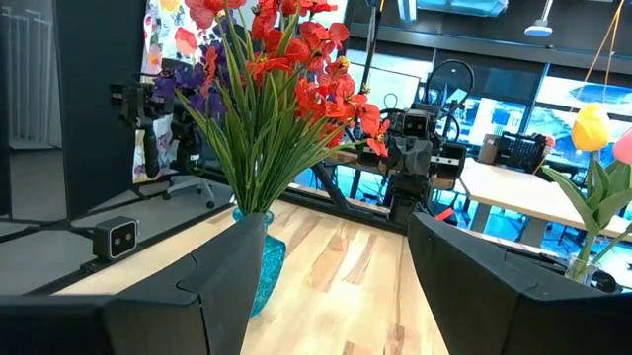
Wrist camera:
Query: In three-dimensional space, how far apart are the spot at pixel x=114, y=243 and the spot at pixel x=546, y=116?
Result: Roughly 5.12 metres.
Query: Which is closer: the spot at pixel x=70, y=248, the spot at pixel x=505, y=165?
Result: That's the spot at pixel x=70, y=248.
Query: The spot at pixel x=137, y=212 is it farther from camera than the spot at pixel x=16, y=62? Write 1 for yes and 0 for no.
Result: 0
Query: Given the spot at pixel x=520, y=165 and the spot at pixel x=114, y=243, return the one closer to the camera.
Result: The spot at pixel x=114, y=243.
